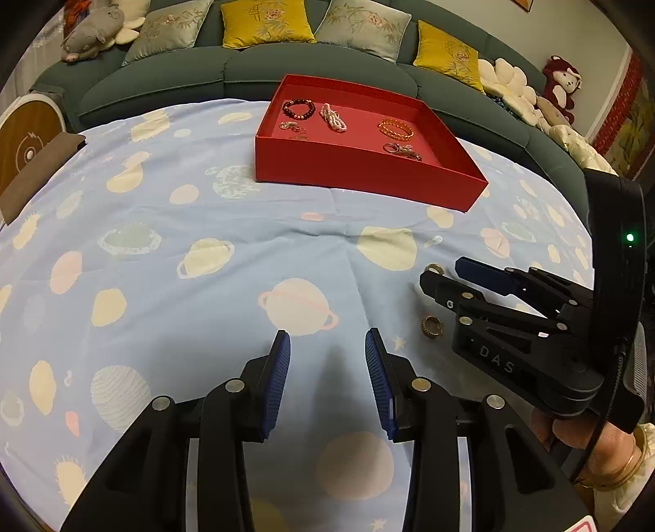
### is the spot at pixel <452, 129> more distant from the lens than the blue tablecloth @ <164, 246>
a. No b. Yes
b

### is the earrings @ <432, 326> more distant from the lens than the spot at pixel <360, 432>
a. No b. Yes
b

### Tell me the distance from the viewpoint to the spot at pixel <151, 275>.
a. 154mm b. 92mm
a

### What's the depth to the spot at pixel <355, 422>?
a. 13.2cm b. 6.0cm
a

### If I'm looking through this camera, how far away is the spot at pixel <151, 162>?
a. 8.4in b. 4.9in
a

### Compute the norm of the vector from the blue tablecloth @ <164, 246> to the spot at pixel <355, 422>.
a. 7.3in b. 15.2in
a

